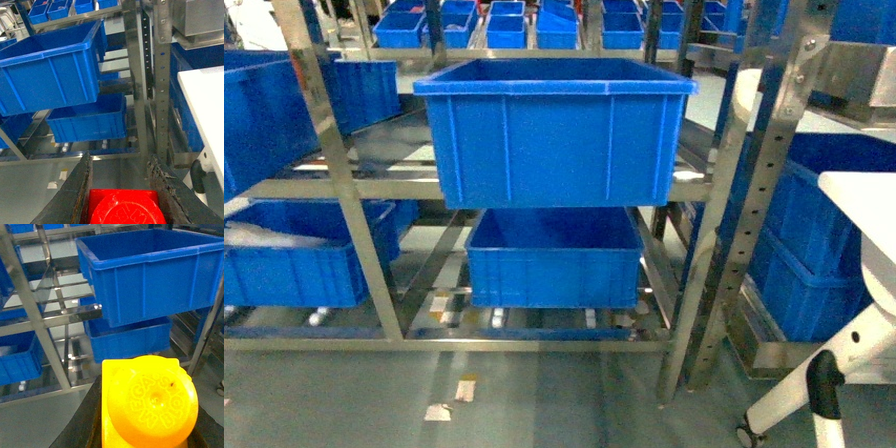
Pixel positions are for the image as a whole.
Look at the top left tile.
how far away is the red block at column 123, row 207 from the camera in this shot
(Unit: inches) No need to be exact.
3in
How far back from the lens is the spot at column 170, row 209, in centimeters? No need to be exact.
7cm
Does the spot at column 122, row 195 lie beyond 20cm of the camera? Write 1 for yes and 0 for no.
0
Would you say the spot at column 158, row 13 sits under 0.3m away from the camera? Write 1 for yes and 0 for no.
0
